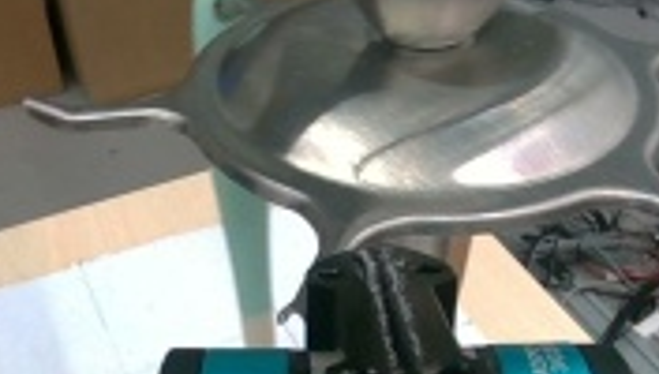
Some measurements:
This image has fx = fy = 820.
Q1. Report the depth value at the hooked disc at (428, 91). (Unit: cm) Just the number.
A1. 13.5

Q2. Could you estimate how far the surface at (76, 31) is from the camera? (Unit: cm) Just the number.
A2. 191.8

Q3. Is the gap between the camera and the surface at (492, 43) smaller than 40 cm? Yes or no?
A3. yes

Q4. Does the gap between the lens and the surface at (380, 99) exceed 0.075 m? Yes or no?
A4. yes

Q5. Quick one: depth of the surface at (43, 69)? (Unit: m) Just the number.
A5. 2.051

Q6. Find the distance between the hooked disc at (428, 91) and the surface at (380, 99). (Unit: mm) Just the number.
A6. 8

